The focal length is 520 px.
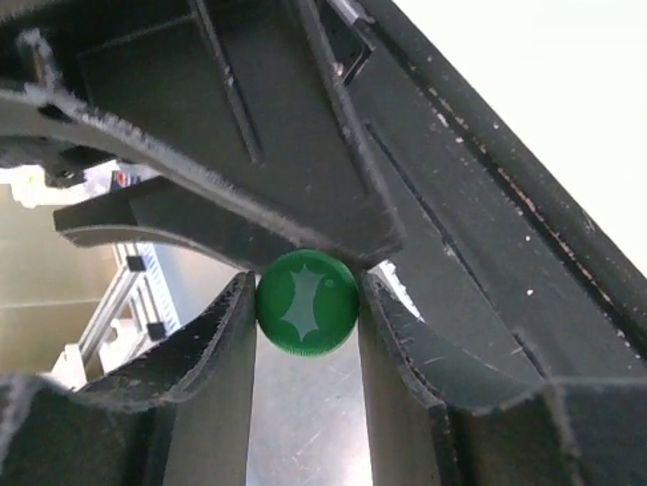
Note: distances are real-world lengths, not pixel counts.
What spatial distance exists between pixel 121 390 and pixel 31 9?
3.72 inches

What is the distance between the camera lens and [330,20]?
512 mm

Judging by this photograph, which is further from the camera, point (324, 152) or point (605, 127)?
point (605, 127)

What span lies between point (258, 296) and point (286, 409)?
45.5 cm

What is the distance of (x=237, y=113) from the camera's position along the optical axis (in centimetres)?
12.2

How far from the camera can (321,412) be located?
0.523m

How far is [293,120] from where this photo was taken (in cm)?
12.3

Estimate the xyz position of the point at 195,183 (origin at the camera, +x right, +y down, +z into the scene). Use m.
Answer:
(-0.031, -0.014, 0.123)

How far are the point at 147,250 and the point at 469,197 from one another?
55.4 centimetres

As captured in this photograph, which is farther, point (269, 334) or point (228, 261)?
point (228, 261)

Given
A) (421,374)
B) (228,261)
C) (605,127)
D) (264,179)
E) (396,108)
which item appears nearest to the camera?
(421,374)

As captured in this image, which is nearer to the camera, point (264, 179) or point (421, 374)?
point (421, 374)

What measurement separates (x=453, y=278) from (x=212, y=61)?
329mm

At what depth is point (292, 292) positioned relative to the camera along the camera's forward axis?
13.8 cm

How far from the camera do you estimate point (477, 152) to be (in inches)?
16.13

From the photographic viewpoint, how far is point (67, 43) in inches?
4.86

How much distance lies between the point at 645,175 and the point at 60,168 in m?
0.330

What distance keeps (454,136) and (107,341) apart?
2.364 feet

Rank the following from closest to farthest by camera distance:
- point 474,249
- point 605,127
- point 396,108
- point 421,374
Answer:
point 421,374 → point 605,127 → point 474,249 → point 396,108

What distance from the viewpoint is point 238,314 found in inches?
4.27

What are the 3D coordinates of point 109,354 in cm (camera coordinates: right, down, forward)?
(-36.4, 19.0, 88.6)

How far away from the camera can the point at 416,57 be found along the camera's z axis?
1.492ft

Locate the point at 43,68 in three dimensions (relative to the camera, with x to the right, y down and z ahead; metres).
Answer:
(-0.065, -0.040, 0.117)
